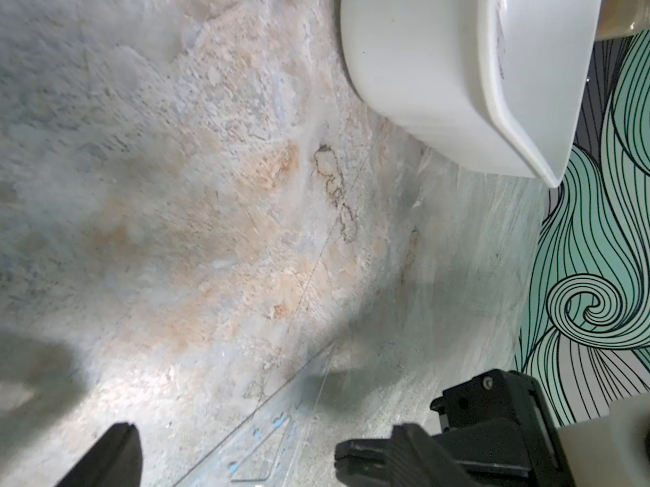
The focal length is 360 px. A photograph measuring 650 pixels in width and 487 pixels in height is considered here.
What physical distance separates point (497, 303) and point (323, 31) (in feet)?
1.49

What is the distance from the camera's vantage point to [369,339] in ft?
0.78

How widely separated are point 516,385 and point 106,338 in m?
0.20

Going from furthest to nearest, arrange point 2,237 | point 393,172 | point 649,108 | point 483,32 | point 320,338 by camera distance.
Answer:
point 649,108, point 393,172, point 320,338, point 483,32, point 2,237

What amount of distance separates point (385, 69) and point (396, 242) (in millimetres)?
120

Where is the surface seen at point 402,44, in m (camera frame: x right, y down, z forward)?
(0.027, -0.069, 0.138)

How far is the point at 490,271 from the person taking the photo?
1.498 ft

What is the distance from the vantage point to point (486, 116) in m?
0.15

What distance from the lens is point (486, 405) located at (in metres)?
0.21

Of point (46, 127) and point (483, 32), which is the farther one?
point (483, 32)

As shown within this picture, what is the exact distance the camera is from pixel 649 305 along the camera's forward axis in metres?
0.68

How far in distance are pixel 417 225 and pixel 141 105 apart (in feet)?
0.68

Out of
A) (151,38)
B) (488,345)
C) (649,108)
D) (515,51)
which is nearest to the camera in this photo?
(151,38)

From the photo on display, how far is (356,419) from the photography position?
240mm

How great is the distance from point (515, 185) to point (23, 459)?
52.6 centimetres

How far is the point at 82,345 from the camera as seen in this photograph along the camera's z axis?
9.2 cm

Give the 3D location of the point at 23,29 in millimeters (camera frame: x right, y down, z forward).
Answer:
(-68, -46, 70)

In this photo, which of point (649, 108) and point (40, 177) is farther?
point (649, 108)

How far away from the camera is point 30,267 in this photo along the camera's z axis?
0.08 metres

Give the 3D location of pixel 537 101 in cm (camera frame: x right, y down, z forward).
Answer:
(16.3, -10.5, 31.3)

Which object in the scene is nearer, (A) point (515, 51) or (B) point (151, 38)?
(B) point (151, 38)

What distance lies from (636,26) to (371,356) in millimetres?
363

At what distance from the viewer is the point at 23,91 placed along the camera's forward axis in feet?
0.24
